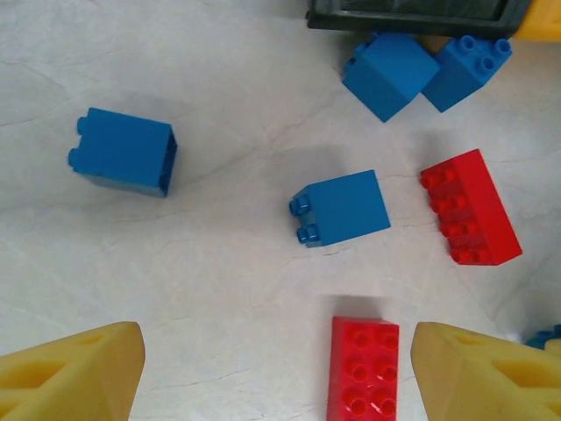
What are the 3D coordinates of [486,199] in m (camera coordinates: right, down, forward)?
(0.117, -0.007, 0.189)

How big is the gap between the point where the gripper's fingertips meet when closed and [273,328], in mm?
103

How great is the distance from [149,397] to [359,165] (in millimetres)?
175

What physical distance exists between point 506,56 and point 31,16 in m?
0.270

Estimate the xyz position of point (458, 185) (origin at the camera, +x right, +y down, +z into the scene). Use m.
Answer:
(0.102, -0.015, 0.192)

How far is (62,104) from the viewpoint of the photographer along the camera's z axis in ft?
0.615

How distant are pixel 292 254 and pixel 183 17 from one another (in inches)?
6.16

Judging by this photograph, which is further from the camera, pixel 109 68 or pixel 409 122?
pixel 409 122

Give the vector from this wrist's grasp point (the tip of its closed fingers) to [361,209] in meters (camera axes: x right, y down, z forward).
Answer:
(0.043, -0.036, 0.083)

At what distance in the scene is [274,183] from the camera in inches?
7.97

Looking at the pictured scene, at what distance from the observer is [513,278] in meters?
0.221

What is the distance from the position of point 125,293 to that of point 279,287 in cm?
8.2

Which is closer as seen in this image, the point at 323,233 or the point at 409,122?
the point at 323,233

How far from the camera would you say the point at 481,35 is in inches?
7.50

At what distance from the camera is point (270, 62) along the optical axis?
0.212 m

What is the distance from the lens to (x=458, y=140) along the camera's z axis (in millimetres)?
228

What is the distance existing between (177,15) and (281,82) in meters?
0.074

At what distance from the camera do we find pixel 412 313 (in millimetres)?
206

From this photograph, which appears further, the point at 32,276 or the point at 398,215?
the point at 398,215

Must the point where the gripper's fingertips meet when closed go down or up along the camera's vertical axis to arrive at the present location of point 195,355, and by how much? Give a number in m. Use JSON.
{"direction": "down", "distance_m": 0.041}

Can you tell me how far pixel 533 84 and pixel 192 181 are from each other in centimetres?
25.0

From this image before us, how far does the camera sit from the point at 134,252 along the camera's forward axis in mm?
184

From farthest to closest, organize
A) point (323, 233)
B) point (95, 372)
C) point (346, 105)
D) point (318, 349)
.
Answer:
point (346, 105), point (318, 349), point (323, 233), point (95, 372)

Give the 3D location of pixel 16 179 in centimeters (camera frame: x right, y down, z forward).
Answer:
(-13.6, -1.7, 17.8)

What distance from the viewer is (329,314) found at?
197 millimetres

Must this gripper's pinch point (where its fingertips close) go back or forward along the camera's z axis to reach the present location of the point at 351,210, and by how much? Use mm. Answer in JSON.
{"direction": "forward", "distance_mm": 82}

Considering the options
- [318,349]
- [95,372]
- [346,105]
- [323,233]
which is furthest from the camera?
[346,105]
